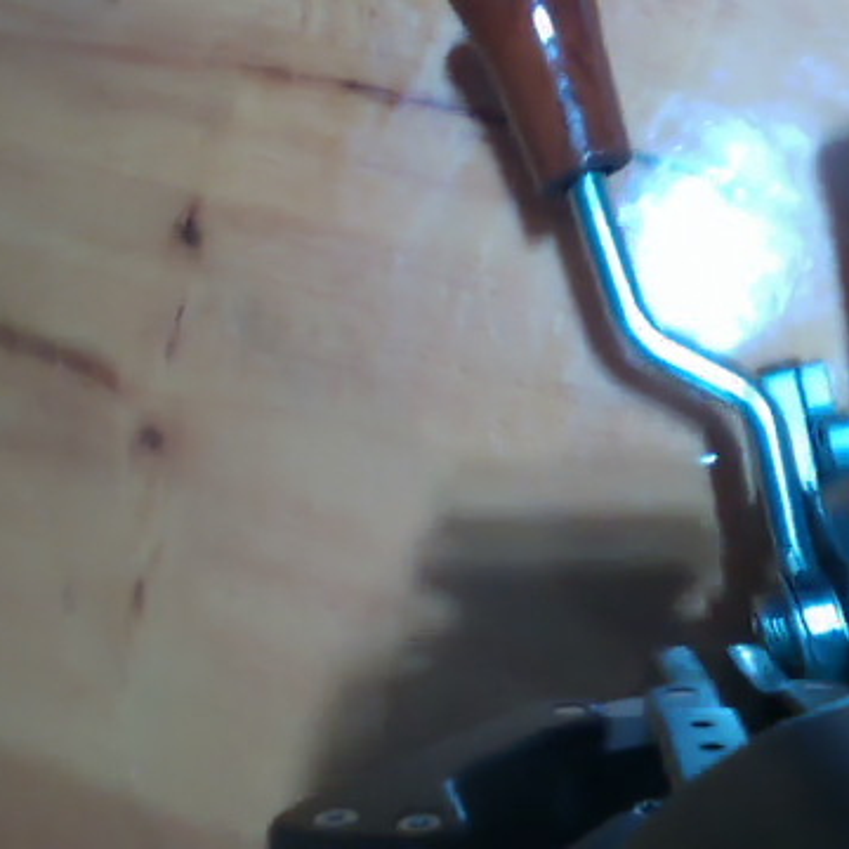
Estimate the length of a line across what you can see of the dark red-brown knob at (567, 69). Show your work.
Physical size ≈ 3.2 cm
Endpoints: (503, 100), (605, 51)
Size in the image = √((605 − 503)² + (100 − 51)²) = 113 px
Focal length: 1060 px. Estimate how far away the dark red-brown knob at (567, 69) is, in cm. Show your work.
Depth = focal length × physical size / size in the image = 1060 × 3.2 / 113 = 30.0 cm
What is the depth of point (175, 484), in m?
0.39
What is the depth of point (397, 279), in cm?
38.0
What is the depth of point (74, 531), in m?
0.39
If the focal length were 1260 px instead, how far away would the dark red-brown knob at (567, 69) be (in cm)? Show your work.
Depth = focal length × physical size / size in the image = 1260 × 3.2 / 113 = 35.7 cm
